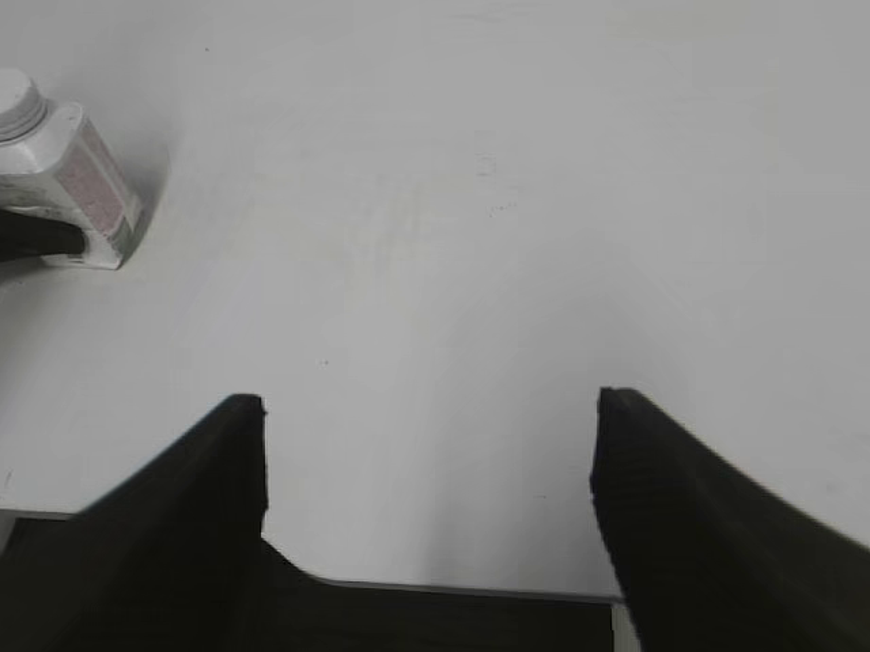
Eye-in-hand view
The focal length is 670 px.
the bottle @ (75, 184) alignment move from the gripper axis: left: 0.199 m, down: 0.025 m
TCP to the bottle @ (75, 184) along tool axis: 0.286 m
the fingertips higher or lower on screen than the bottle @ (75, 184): lower
